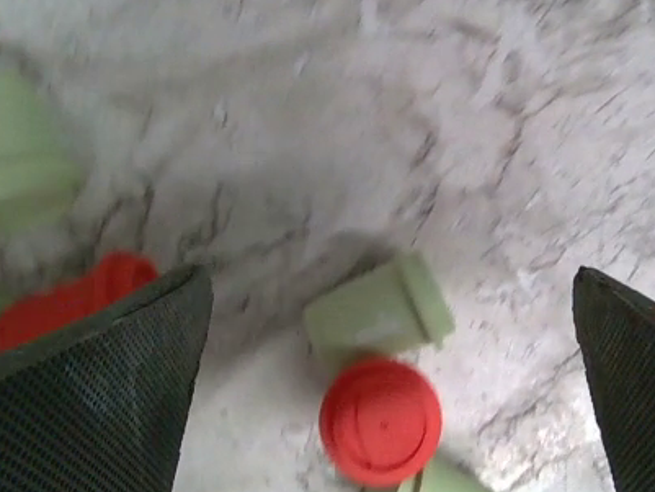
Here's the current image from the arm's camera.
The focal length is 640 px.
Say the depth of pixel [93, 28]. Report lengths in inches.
around 9.0 in
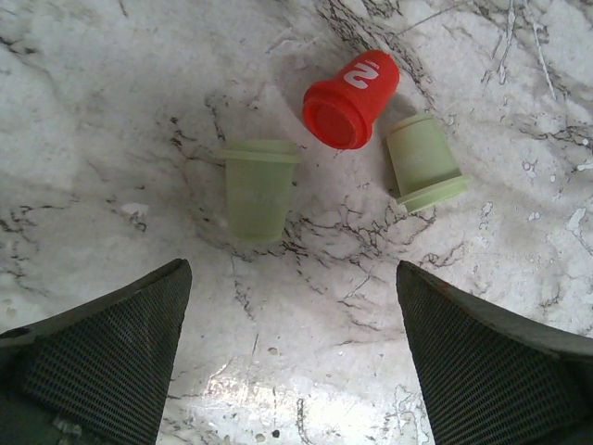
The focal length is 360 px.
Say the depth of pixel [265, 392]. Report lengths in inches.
around 7.2 in
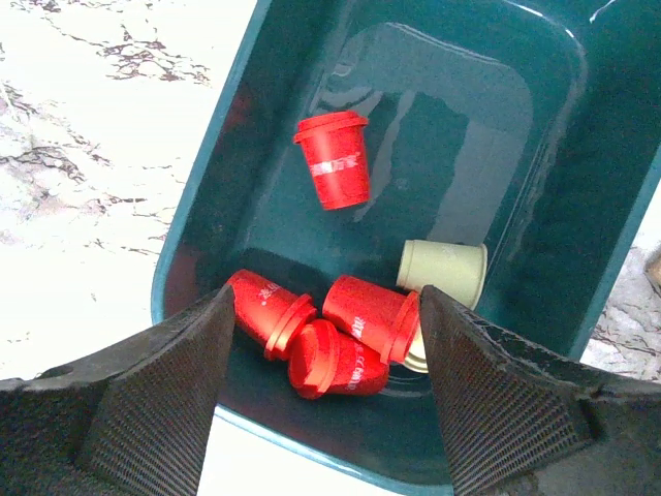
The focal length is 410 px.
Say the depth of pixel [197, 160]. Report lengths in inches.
around 6.2 in
